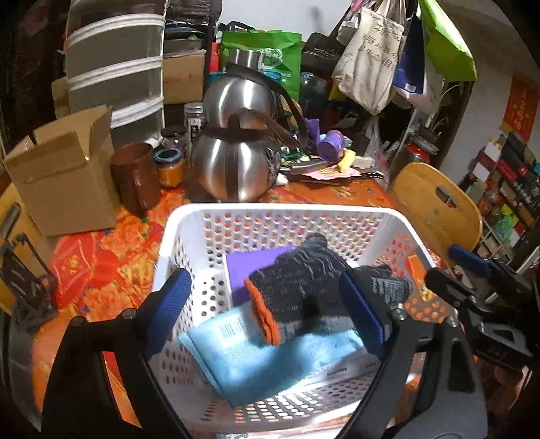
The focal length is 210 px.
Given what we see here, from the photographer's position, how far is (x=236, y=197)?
34.2cm

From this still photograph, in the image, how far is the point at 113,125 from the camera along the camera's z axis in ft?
0.966

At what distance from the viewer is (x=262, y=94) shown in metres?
0.272

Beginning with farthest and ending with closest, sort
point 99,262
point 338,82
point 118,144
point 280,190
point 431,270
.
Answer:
point 338,82 > point 280,190 > point 118,144 > point 99,262 > point 431,270

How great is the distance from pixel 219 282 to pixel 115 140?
0.336 metres

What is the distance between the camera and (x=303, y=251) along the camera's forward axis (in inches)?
7.17

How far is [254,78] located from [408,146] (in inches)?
82.54

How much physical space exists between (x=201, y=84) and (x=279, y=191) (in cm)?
58.8

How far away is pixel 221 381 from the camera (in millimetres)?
126

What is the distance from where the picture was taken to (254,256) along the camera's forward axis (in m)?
0.231

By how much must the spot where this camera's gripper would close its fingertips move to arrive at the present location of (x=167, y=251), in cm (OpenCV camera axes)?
(-8.5, -0.1, 3.7)

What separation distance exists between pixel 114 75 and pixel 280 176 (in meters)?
0.419

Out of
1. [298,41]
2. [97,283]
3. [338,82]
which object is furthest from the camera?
[298,41]

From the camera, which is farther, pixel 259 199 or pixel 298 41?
pixel 298 41

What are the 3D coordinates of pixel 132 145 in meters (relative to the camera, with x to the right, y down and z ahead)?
(-0.259, -0.134, 0.332)

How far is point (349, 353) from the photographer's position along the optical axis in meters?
0.147

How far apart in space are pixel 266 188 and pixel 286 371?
0.941 ft

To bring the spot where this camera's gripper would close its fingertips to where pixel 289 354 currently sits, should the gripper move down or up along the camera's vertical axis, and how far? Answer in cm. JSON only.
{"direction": "down", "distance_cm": 7.7}

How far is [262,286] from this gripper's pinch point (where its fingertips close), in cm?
2.3

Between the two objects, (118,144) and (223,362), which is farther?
(118,144)

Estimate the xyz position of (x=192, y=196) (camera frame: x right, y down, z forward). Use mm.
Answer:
(-146, -34, 407)

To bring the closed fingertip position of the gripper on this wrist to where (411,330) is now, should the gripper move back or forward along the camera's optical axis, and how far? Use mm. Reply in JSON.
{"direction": "back", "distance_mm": 75}

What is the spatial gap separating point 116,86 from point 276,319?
0.442m

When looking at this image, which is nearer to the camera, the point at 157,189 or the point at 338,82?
the point at 157,189

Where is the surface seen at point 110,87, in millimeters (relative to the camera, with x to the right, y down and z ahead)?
(-289, -235, 252)

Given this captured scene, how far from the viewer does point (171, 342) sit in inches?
5.22

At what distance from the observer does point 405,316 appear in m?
0.064
